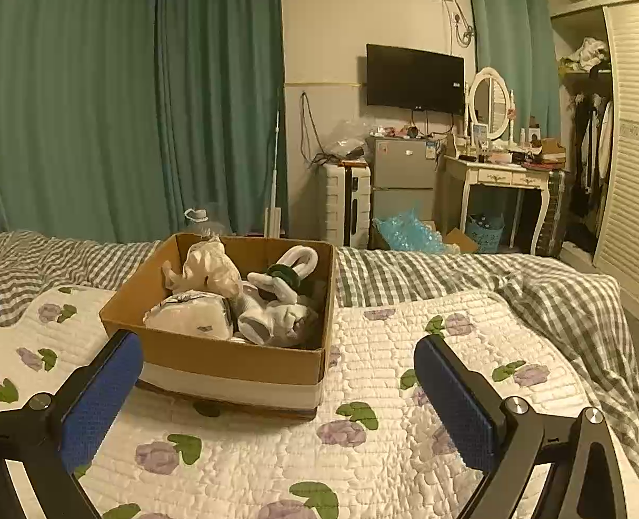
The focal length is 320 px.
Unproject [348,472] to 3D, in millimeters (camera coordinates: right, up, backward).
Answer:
(32, -193, -248)

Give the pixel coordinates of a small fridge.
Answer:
[402, 176]

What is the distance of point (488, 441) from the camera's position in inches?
2.49

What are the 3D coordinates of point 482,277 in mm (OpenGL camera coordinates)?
(281, -34, -506)

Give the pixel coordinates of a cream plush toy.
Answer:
(210, 268)

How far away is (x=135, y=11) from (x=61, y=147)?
1162 millimetres

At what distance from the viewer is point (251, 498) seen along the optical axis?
217 mm

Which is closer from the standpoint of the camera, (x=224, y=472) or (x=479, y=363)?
(x=224, y=472)

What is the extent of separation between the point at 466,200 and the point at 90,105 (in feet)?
7.267

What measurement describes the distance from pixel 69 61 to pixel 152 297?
4.714 ft

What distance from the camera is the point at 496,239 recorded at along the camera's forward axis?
1974 mm

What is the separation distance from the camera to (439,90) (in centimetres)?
192.6

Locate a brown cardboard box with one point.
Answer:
(229, 355)

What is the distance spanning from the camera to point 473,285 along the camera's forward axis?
500 mm

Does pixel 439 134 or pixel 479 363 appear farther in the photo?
pixel 439 134

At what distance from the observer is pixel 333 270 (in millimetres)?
361

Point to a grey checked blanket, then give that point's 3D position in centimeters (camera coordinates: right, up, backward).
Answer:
(518,286), at (31.9, -4.7, -44.6)

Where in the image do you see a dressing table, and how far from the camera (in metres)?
[497, 181], 1.816 metres

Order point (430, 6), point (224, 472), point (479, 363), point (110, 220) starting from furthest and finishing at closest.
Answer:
point (430, 6)
point (110, 220)
point (479, 363)
point (224, 472)

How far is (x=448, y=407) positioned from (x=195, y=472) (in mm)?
255

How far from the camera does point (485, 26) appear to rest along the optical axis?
172.4 cm

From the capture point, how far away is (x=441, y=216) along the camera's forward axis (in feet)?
7.025

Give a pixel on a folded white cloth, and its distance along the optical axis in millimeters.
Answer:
[189,315], 290 millimeters
